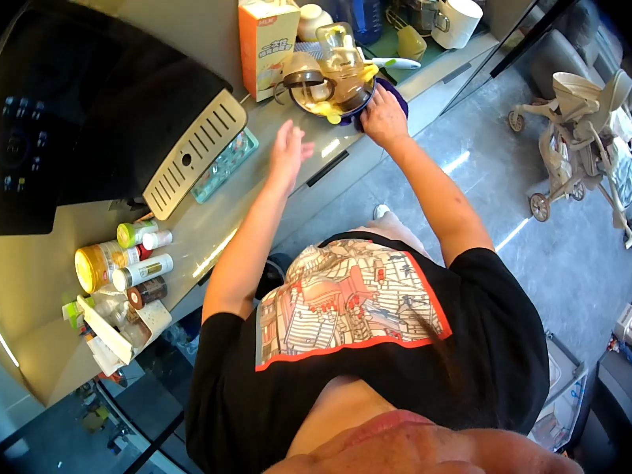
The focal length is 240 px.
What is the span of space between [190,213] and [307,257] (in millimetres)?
762

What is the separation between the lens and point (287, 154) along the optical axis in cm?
39.3

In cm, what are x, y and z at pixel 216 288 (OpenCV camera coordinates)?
(-15.9, 8.2, 36.2)

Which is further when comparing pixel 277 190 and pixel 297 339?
pixel 277 190

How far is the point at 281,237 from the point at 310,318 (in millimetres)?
1214

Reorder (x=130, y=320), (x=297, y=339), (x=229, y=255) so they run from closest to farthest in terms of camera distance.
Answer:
(x=297, y=339) < (x=229, y=255) < (x=130, y=320)

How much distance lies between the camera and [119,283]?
1.474 feet

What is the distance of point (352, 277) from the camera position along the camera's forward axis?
0.29m

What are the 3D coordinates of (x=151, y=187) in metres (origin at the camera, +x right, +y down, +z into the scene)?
(-0.342, -0.107, 0.415)

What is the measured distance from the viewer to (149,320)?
22.72 inches

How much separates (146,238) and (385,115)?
0.66 meters

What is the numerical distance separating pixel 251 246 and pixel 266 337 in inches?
7.03

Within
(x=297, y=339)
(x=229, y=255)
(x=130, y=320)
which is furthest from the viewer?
(x=130, y=320)

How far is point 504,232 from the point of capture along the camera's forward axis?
1.14m

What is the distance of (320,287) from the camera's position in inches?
11.15

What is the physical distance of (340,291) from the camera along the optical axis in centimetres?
25.8

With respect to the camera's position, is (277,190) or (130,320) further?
(130,320)

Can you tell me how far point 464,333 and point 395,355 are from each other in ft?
0.21

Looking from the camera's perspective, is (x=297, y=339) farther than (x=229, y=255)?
No

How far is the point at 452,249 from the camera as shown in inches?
13.55

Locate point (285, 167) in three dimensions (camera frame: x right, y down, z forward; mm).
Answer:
(-51, -115, 392)

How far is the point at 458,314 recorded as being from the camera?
0.18m

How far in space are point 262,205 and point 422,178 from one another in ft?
0.91
